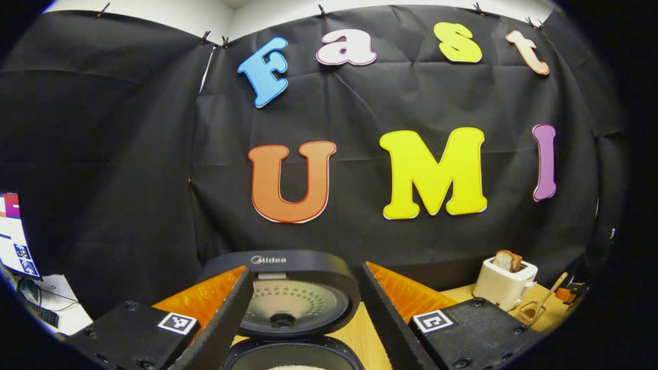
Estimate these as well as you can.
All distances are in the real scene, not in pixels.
The segment joining the point at (x=216, y=38) and the point at (x=346, y=177) has a length of 40in.
From the look of it, the point at (x=367, y=40) is 24in from the camera.
The real-world distance between the point at (x=231, y=166) and the point at (x=340, y=119) is approximately 16in.
The camera depth at the point at (x=231, y=166) is 28in.
